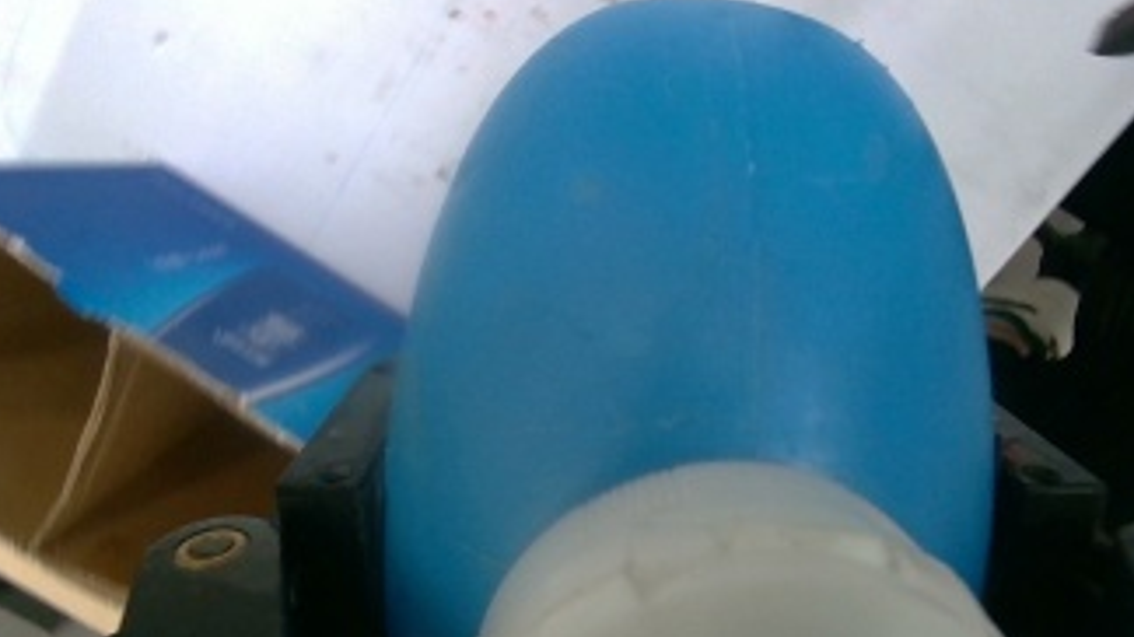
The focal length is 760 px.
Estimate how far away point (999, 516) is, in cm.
8.2
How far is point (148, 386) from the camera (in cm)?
28.7
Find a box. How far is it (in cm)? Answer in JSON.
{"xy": [211, 337], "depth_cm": 27.6}
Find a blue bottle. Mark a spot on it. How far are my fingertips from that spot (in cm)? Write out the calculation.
Where the fingertips would meet: pixel (639, 400), depth ~ 11.4 cm
Blue bottle: pixel (694, 306), depth ~ 7.3 cm
Ahead = object depth - fingertip depth = 7.3 - 11.4 = -4.1 cm
Right of the fingertips ~ 0.2 cm
Down from the fingertips ~ -1.2 cm
Total distance = sqrt(ahead**2 + right**2 + down**2) = sqrt((-4.1)**2 + 0.2**2 + (-1.2)**2) = 4.3 cm
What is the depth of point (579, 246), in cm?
7.6
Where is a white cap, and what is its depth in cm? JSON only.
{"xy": [729, 628], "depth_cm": 5.2}
